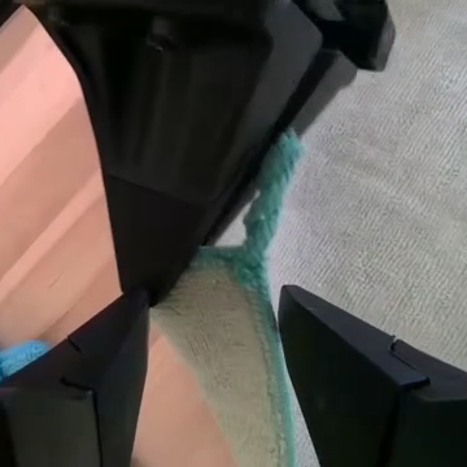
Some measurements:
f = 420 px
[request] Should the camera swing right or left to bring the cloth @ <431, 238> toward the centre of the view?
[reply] right
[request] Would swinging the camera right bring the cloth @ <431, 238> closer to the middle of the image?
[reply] yes
